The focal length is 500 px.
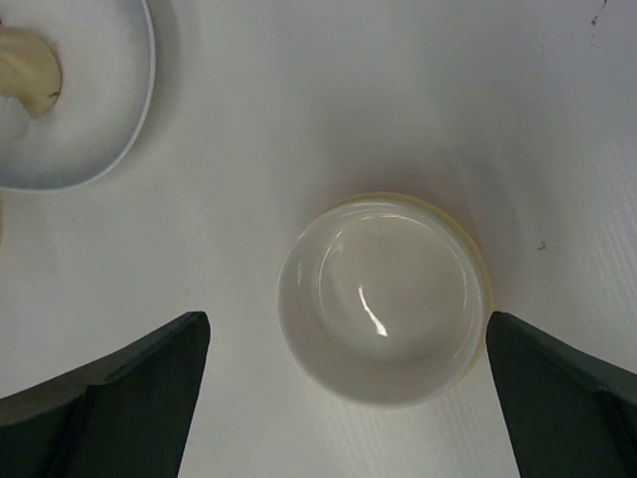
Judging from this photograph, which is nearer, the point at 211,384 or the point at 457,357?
the point at 457,357

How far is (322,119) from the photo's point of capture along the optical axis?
307 mm

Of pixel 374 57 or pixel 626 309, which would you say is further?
pixel 374 57

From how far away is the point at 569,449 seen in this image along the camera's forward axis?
91 mm

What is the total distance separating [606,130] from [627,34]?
0.049m

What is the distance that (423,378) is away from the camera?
0.264 meters

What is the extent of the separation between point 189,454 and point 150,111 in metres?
0.248

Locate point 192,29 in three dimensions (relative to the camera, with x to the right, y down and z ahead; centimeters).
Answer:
(-8.1, -13.5, 33.0)

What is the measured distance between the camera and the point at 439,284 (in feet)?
0.940

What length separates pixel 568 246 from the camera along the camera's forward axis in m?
0.265

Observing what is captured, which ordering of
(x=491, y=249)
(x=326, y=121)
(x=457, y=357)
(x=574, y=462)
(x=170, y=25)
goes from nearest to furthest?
(x=574, y=462) → (x=457, y=357) → (x=491, y=249) → (x=326, y=121) → (x=170, y=25)

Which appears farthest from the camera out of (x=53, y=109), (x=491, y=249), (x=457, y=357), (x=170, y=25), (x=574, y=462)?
(x=53, y=109)

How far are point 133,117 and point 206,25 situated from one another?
0.249 ft

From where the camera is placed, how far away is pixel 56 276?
15.41 inches

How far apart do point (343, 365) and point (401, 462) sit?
79 millimetres

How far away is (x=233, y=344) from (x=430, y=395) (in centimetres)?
15.1

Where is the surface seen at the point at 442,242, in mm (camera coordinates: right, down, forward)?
(72, 2, 283)

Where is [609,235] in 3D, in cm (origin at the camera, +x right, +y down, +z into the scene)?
(15.9, -0.2, 25.8)

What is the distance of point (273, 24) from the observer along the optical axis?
31.1 cm

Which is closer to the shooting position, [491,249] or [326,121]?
[491,249]

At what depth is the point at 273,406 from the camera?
338mm

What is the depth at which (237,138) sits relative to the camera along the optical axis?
327 mm

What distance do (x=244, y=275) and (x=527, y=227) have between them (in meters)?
0.182
